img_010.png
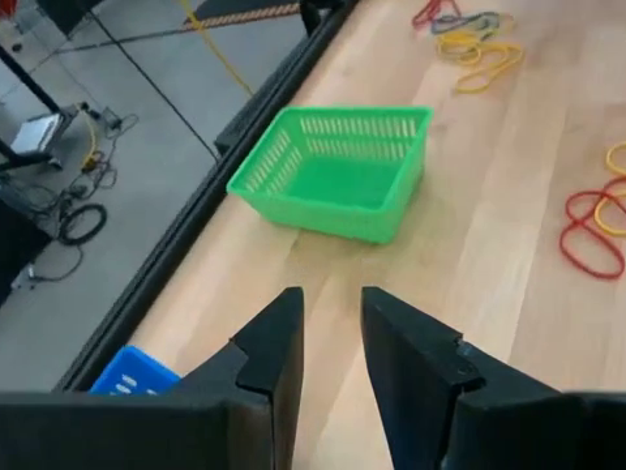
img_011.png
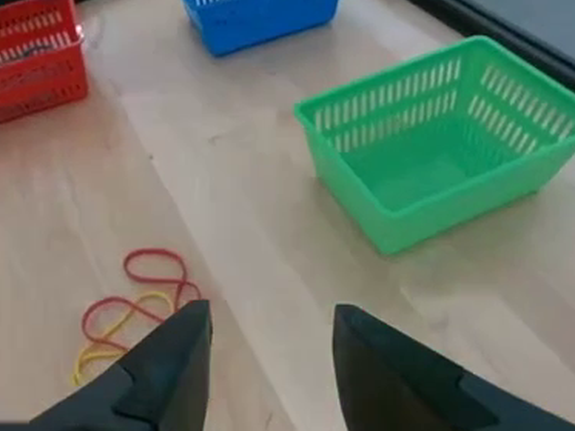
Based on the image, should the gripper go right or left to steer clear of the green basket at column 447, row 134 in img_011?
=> left
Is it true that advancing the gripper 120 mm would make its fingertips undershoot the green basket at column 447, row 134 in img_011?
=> Yes
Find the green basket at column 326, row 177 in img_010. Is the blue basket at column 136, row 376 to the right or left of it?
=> left
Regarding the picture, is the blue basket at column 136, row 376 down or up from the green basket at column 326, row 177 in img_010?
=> down
